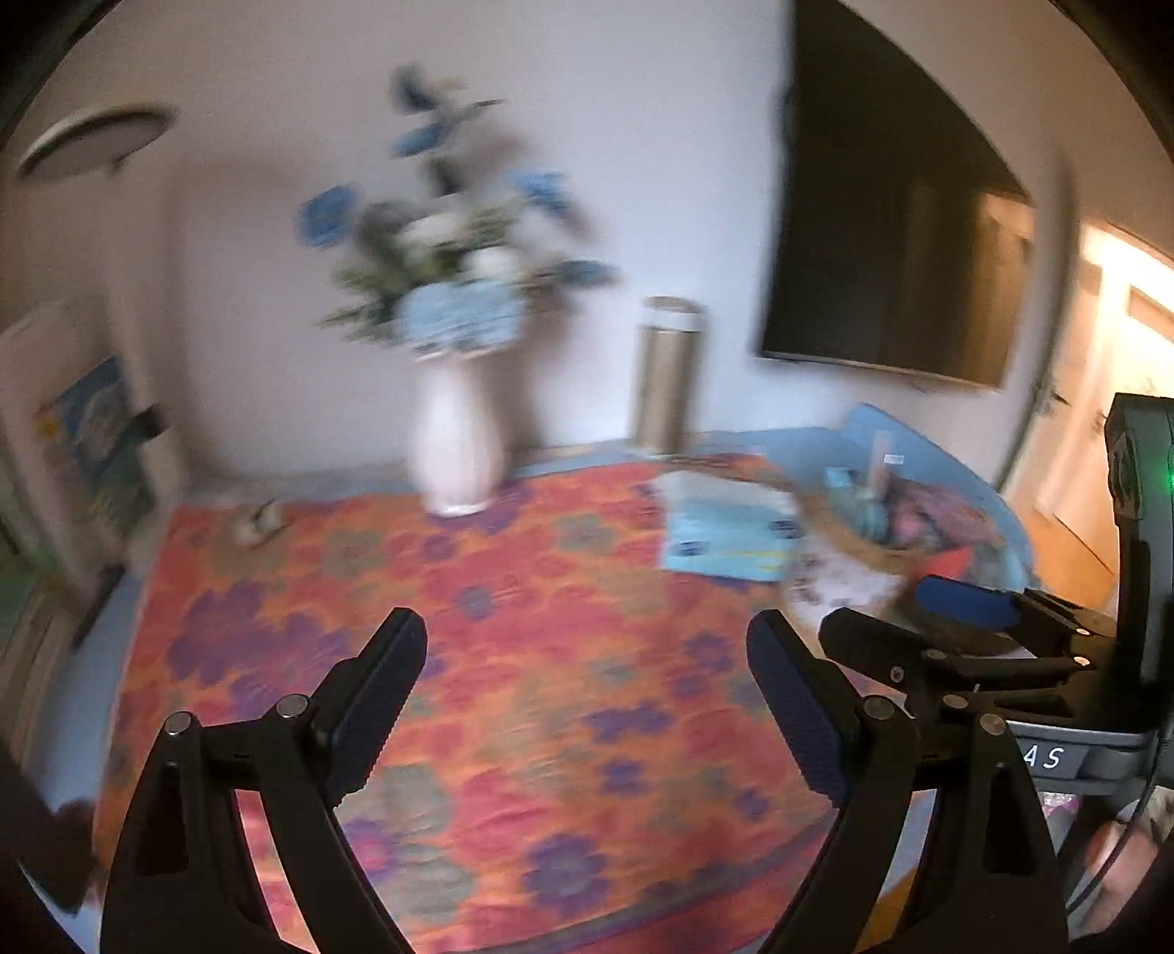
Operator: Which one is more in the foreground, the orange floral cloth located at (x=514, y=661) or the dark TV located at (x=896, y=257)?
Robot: The orange floral cloth.
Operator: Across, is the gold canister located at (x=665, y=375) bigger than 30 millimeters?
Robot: Yes.
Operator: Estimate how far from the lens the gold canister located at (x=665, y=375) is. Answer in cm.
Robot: 51.8 centimeters.
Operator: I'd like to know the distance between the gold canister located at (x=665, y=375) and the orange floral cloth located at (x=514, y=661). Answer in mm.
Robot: 366 millimeters.
